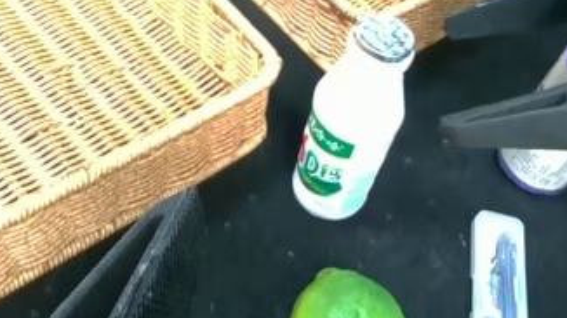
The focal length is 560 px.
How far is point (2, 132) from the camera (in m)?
0.34
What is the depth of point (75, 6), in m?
0.41
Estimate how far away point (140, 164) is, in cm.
30.6
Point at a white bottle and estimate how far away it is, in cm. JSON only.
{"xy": [355, 117], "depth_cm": 29.6}
